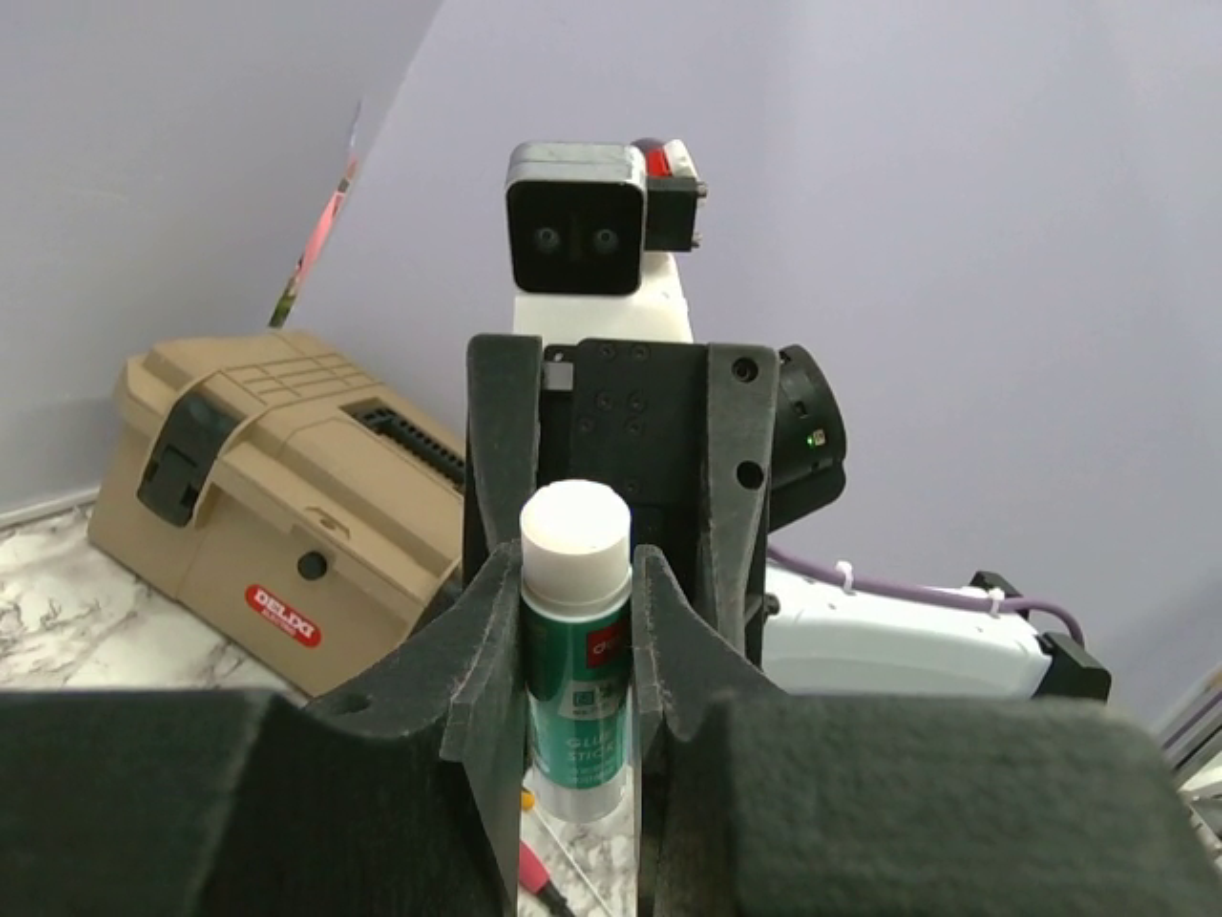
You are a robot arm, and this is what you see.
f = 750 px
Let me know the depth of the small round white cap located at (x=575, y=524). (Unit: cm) 11.7 cm
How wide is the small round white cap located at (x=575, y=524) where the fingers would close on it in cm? 1.6 cm
